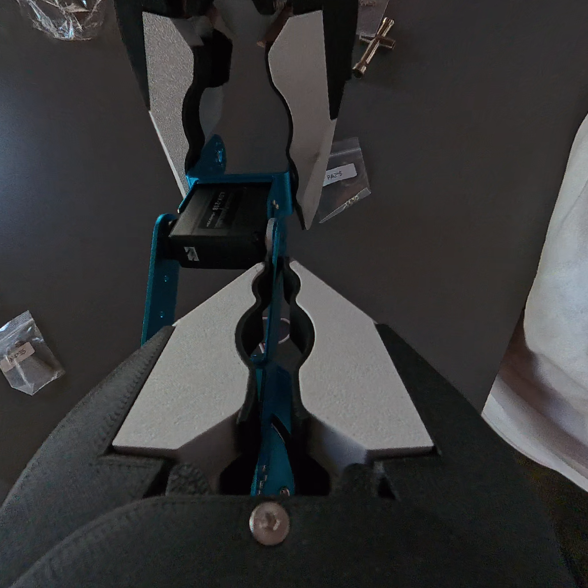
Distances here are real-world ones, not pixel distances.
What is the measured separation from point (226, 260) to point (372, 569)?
123 millimetres

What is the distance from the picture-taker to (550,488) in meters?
1.106

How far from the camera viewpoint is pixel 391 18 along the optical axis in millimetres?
251

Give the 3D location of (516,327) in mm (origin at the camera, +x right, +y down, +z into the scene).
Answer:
(150, 23, 232)

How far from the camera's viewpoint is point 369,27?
0.820 feet

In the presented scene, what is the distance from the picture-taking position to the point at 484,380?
0.222 m

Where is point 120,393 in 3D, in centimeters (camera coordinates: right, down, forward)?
(-4.0, 2.3, 7.4)

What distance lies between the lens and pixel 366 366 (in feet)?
0.272

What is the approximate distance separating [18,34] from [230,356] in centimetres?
39.3

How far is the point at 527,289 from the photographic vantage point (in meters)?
0.225

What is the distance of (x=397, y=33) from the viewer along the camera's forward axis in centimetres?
25.0

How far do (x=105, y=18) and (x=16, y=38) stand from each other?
86 millimetres

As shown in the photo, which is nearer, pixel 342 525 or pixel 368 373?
pixel 342 525

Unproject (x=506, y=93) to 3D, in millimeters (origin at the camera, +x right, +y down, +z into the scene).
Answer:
(147, -140, 238)

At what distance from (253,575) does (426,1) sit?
0.343 m

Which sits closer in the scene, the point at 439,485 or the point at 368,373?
the point at 439,485

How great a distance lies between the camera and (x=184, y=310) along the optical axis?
0.247 m

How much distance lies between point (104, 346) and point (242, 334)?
0.207m

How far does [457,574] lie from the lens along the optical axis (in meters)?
0.046

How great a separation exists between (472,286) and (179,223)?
7.53 inches

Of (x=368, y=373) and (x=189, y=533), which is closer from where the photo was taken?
(x=189, y=533)
